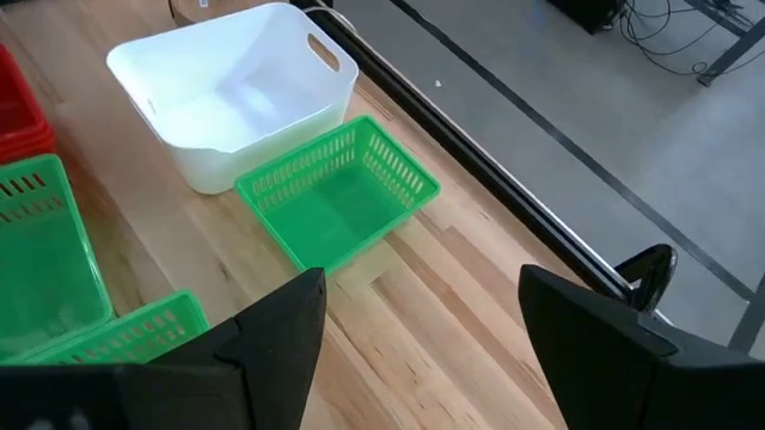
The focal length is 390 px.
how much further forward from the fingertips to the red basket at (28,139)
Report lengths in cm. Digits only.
19.9
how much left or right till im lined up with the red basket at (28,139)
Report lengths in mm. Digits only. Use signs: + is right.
-288
